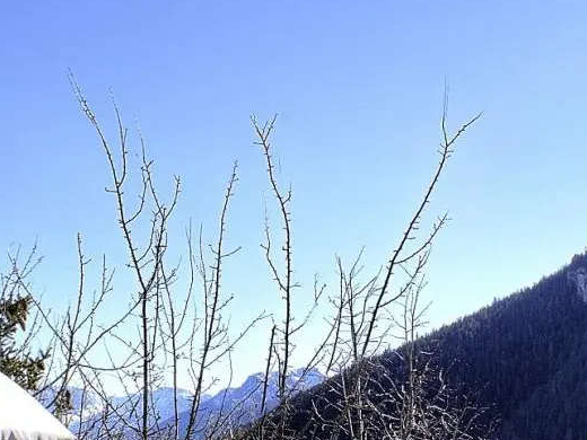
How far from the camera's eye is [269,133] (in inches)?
327

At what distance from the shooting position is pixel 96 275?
891cm

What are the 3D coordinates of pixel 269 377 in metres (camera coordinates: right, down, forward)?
(-0.19, 1.24, 8.39)

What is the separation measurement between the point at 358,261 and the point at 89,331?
2412 millimetres

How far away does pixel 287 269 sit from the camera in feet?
26.6

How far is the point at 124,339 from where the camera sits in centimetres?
878

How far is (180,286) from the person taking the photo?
8581 millimetres

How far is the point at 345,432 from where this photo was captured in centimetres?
935

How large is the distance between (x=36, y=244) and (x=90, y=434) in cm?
211

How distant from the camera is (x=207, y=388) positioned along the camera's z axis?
854 cm

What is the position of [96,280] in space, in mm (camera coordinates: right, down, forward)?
(-1644, 508, 8917)

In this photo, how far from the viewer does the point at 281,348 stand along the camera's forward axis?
27.4 ft

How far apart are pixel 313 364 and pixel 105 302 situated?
73.5 inches

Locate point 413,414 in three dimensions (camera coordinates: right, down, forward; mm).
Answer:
(1039, 1692, 9245)

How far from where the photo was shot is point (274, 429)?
848cm
